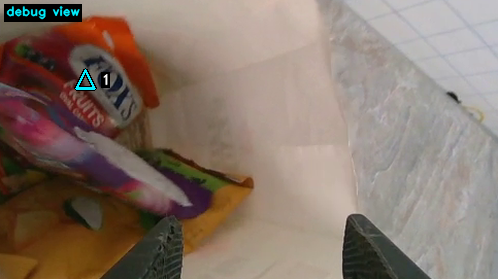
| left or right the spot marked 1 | left |
